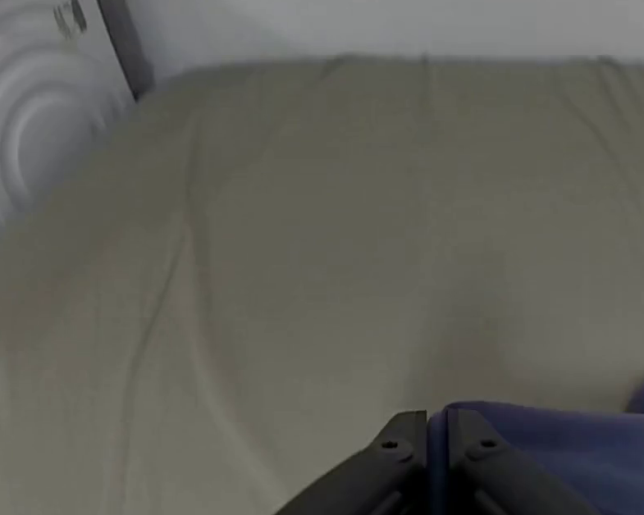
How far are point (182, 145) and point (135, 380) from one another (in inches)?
13.23

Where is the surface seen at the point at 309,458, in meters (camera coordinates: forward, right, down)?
(0.274, -0.012, 0.123)

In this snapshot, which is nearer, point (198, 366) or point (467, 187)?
point (198, 366)

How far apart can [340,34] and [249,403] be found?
833 mm

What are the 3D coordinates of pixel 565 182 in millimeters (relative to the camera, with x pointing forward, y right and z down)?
(387, 225, -69)

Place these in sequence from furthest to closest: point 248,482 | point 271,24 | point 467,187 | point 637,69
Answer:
point 271,24
point 637,69
point 467,187
point 248,482

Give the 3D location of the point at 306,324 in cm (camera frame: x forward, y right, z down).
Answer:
(34.6, -1.2, 4.9)

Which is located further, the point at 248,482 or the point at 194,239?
the point at 194,239

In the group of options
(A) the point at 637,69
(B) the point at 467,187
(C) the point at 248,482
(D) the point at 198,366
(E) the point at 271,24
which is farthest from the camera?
(E) the point at 271,24

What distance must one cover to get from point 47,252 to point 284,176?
28.6 centimetres

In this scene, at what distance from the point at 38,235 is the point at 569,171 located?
23.54 inches

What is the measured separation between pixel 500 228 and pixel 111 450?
1.146 ft

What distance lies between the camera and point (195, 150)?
22.21 inches

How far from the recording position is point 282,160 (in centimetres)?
50.6

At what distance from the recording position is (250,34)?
0.992 metres

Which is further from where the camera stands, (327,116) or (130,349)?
(327,116)

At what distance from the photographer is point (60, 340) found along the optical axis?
0.387 metres

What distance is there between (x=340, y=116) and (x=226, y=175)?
0.516 feet

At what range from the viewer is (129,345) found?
367 mm

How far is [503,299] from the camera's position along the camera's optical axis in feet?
1.041

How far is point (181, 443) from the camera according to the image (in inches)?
11.78

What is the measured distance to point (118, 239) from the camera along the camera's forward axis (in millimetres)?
470

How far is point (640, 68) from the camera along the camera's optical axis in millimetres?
522
